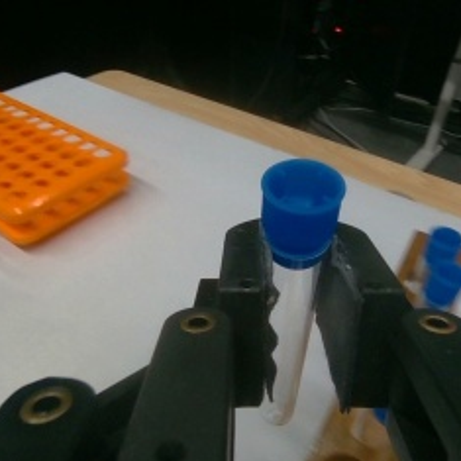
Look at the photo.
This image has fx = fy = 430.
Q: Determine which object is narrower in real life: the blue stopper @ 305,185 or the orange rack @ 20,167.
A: The blue stopper.
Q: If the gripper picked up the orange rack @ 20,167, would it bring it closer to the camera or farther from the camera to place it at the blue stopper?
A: Closer.
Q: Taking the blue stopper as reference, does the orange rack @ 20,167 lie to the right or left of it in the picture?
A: Left.
